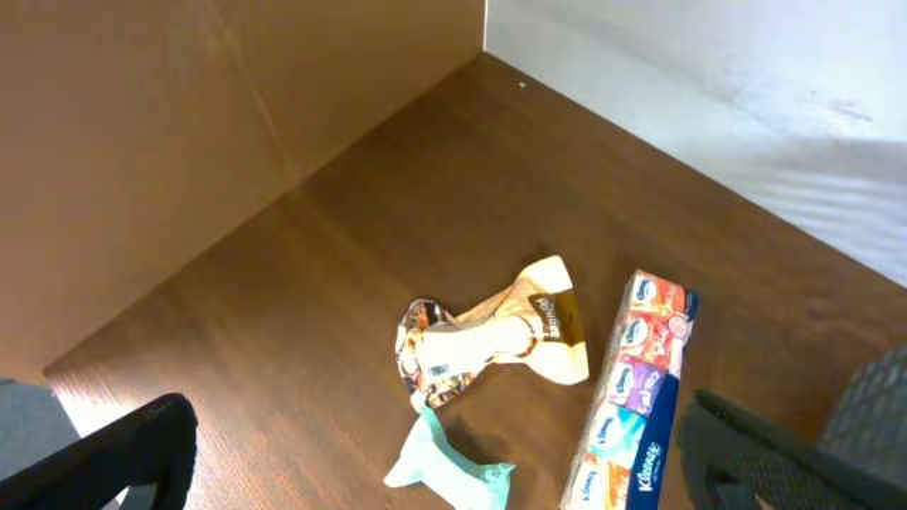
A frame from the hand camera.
Q: What lateral offset do the fingertips have to make up to be aligned with the beige snack pouch at pixel x=520, y=327 in cm? Format: JSON Positive means left.
A: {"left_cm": -7.4}
Q: sideways and vertical correction to aim the gripper at the teal packet at pixel x=471, y=483 in cm? Format: JSON Count left and down as positive.
A: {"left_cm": -1.6, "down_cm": 31.0}
Q: Does the colourful tissue pack at pixel x=621, y=455 appear on the right-hand side relative to the gripper? Format: JSON
A: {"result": true}
Q: tcp to the teal packet at pixel x=471, y=483 along the approach axis, how far
I need it in cm. Format: JSON
A: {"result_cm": 22.2}
